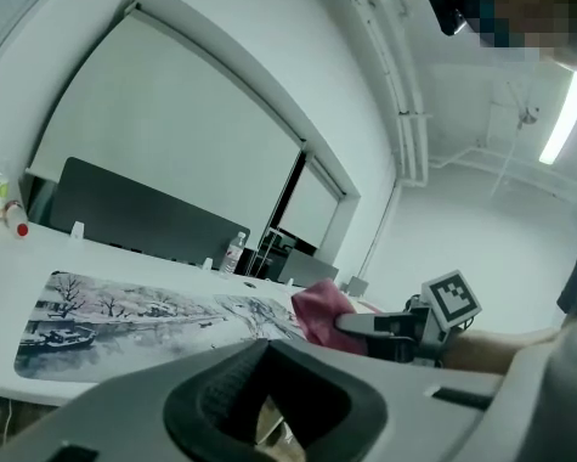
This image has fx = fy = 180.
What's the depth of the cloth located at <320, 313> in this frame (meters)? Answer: The estimated depth of the cloth located at <320, 313> from the camera is 0.246 m.
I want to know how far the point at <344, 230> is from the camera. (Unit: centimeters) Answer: Looking through the camera, the point at <344, 230> is about 187.6 cm away.
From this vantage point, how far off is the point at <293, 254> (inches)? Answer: The distance from the camera to the point at <293, 254> is 47.2 in.
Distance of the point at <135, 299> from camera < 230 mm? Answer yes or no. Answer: no
